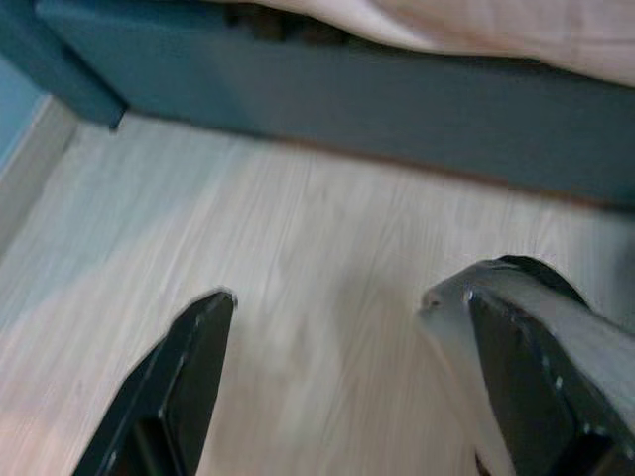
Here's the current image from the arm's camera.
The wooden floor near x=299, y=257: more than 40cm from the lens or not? yes
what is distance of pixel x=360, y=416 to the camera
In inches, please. The estimated depth of pixel x=360, y=416 from the camera is 19in.
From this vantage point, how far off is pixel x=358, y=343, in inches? Pixel x=358, y=343 sits 21in from the camera.
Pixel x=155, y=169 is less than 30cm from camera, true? no
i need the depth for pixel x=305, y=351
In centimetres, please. Pixel x=305, y=351 lies at roughly 54cm from the camera.
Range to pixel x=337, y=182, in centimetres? The estimated depth of pixel x=337, y=182 from the camera is 63cm.
